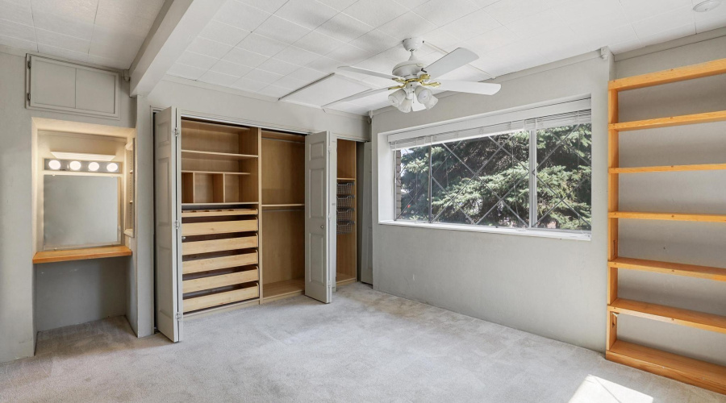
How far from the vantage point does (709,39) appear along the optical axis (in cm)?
252

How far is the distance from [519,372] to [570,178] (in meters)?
1.79

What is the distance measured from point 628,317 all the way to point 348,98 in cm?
297

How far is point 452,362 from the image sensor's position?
9.02 ft

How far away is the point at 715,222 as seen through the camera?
2.39m

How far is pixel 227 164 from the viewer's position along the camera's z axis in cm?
434

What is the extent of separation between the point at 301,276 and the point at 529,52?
3.90m

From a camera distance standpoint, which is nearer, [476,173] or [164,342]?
[164,342]

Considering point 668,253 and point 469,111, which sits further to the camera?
point 469,111

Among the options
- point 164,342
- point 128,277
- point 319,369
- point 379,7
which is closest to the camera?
point 379,7

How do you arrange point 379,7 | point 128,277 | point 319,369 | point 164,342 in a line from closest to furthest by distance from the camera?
point 379,7
point 319,369
point 164,342
point 128,277

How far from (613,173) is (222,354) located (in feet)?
11.1

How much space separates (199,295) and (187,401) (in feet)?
6.39

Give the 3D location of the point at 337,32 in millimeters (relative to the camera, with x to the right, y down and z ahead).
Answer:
(-180, -1199, 2553)

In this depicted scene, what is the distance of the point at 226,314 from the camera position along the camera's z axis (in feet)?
12.6

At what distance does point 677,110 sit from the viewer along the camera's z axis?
8.71ft

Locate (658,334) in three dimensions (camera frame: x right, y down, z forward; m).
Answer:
(2.26, 1.01, 2.75)

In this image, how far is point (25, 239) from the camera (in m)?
2.87

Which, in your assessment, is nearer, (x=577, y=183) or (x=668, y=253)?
(x=668, y=253)

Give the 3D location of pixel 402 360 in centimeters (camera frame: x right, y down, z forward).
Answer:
(30, 123, 279)

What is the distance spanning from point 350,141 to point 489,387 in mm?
3610

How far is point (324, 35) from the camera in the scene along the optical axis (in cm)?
260

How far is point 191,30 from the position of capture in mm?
2088
